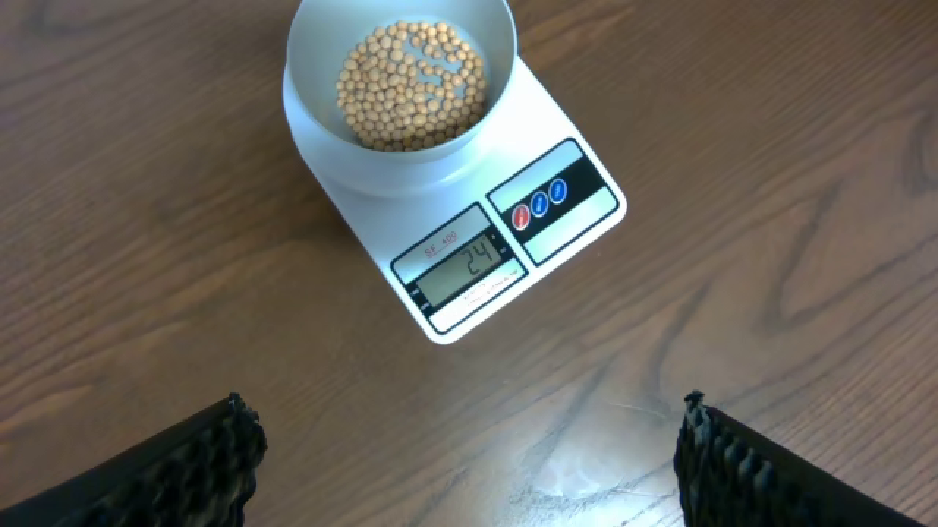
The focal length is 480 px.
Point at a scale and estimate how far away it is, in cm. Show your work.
Position in the image: (471, 212)
Edge pixels: (332, 202), (530, 71)
Span in pixels = sqrt((530 - 332)^2 + (202 - 71)^2) = 237 px
Actual span ≈ 15.2 cm
Distance from the camera = focal length * actual span / span in pixels = 480 * 15.2 / 237 = 30.8 cm
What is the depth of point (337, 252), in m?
0.315
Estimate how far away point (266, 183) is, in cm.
32.2
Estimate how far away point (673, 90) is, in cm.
32.8
